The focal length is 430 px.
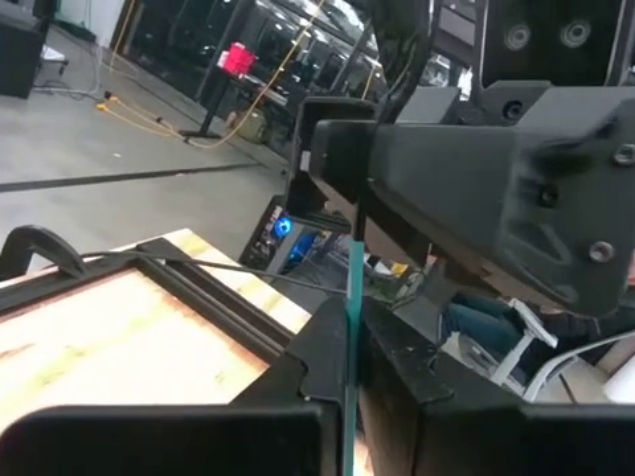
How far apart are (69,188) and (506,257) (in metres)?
2.80

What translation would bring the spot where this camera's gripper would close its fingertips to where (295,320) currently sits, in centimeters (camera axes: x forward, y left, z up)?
(61.4, 4.6, -12.0)

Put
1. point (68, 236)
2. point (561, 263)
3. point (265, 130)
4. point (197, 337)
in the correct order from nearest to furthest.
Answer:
point (561, 263) < point (197, 337) < point (68, 236) < point (265, 130)

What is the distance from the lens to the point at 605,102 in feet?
0.35

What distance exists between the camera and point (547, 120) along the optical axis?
4.38 inches

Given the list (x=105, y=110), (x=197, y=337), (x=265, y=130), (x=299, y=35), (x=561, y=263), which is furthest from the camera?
(x=265, y=130)

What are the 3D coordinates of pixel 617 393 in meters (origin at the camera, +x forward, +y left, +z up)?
(3.589, -2.534, -1.316)

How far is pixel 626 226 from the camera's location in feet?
0.35

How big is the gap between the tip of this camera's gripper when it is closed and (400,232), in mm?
26

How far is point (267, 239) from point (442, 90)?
2394 millimetres

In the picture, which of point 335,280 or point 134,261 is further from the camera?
point 335,280

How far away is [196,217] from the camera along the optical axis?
9.787ft

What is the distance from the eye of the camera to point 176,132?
4.39 m

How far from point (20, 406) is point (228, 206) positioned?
3129 mm

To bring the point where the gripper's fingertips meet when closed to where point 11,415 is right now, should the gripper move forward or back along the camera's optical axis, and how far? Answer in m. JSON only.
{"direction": "forward", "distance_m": 0.239}

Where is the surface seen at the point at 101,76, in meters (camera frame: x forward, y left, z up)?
(4.651, 2.375, 1.778)

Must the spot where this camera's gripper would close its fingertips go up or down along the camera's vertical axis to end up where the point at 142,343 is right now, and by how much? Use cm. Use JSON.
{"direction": "down", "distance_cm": 10.4}

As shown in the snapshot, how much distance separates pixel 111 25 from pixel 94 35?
22.8 cm

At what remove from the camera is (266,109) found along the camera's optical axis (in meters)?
4.72

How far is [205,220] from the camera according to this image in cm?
301.6

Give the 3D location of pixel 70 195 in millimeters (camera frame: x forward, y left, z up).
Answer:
(2392, 1396, 243)

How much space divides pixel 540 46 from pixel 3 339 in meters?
0.49

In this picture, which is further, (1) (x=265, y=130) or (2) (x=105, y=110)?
(1) (x=265, y=130)

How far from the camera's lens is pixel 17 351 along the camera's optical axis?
40.4 centimetres

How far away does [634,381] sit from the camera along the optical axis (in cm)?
354.0

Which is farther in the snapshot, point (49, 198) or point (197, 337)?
point (49, 198)

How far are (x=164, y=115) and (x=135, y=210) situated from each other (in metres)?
2.37
